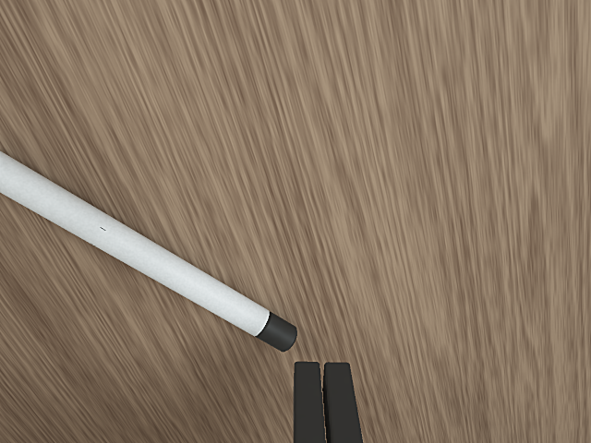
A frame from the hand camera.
### how far apart the pen seen at (140, 253) and point (336, 11)
A. 178 millimetres
B. 89 millimetres
B

### How far does point (387, 153) sit from point (296, 277)?
A. 52 millimetres
B. 30 millimetres
A

### How far is point (6, 36) away from point (9, 3) (mm)?
8 millimetres

### Find the depth of the pen seen at (140, 253).
A. 121 millimetres
B. 263 millimetres
C. 55 millimetres
D. 25 millimetres
A

### Camera-to-point (135, 134) range?
A. 115 millimetres
B. 68 millimetres
C. 40 millimetres
A

### Between point (135, 134) and point (19, 141), how far is it?
A. 34 millimetres
B. 16 millimetres
A

